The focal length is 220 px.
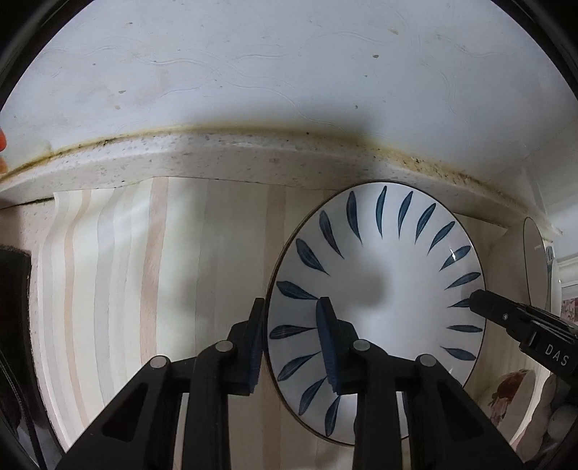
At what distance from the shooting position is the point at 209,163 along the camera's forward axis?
0.479 feet

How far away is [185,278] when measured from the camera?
0.140 meters

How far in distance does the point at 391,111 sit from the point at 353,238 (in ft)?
0.312

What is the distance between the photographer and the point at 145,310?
0.129 m

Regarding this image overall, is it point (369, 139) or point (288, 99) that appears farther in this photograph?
point (369, 139)

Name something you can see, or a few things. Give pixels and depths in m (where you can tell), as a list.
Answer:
- raised stone ledge [252,159]: 0.146 m
- floral bowl [512,404]

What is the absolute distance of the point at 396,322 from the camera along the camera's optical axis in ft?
0.517

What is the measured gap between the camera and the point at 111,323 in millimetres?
121

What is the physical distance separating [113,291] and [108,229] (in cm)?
5.1

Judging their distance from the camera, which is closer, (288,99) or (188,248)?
(288,99)

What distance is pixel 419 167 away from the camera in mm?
156

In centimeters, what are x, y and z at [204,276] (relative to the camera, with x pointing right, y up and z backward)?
(-5.9, -2.0, -14.3)

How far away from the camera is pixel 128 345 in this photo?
120 mm

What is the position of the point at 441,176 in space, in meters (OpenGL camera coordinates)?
(0.136, 0.063, -0.160)

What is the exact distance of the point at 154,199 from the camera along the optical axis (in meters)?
0.146

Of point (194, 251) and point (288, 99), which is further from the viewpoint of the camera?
point (194, 251)

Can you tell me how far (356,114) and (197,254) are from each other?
0.476 feet

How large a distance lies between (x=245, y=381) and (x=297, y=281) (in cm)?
7.2
